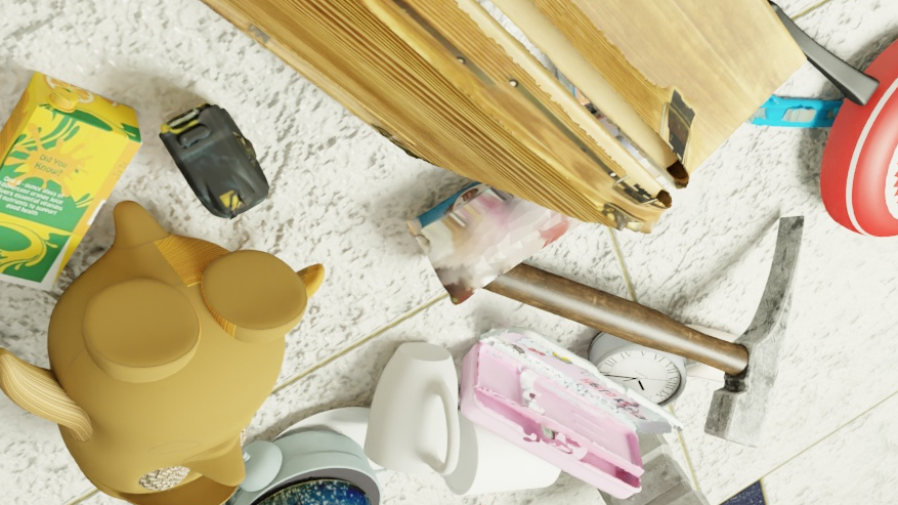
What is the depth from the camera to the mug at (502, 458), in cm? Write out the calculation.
Opposite edges: (459, 414), (561, 471)
Real size across the view ~ 10.9 cm
Size in pixels = sqrt((561 - 459)**2 + (471 - 414)**2) = 117 px
Focal length ~ 940 px
Distance = focal length * real size / size in pixels = 940 * 10.9 / 117 = 87.6 cm
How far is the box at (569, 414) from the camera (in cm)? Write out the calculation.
Opposite edges: (464, 359), (642, 455)
Real size across the view ~ 17.7 cm
Size in pixels = sqrt((642 - 464)**2 + (455 - 359)**2) = 202 px
Distance = focal length * real size / size in pixels = 940 * 17.7 / 202 = 82.4 cm
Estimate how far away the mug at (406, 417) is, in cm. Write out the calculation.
Opposite edges: (411, 341), (411, 474)
Real size across the view ~ 10.7 cm
Size in pixels = 474 - 341 = 133 px
Distance = focal length * real size / size in pixels = 940 * 10.7 / 133 = 75.6 cm
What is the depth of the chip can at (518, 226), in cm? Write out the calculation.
Opposite edges: (431, 265), (625, 137)
Real size across the view ~ 17.4 cm
Size in pixels = sqrt((625 - 431)**2 + (265 - 137)**2) = 232 px
Distance = focal length * real size / size in pixels = 940 * 17.4 / 232 = 70.5 cm
